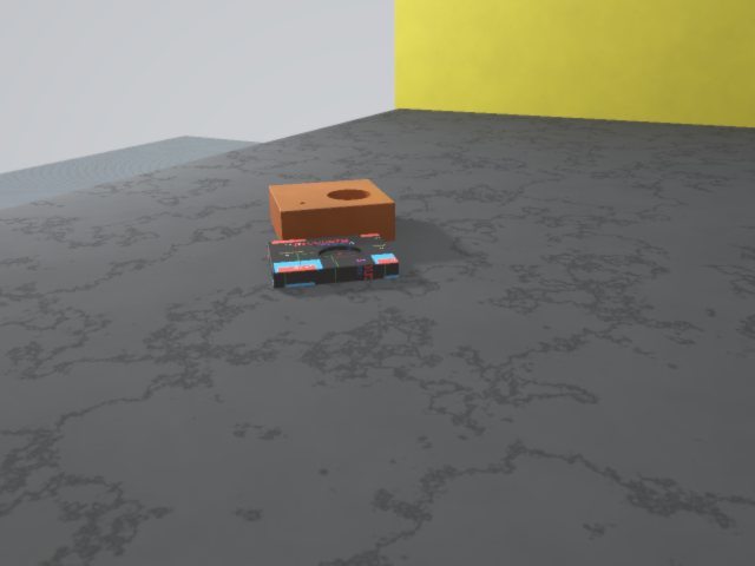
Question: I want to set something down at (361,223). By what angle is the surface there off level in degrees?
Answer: approximately 90°

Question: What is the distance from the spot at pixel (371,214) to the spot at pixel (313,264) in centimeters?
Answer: approximately 9.1 cm

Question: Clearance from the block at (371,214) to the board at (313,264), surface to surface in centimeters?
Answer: approximately 0.9 cm

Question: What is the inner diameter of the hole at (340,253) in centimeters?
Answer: approximately 3.3 cm

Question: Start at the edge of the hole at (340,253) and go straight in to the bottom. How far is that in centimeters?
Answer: approximately 0.3 cm

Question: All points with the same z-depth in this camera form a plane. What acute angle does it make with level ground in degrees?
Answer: approximately 68°

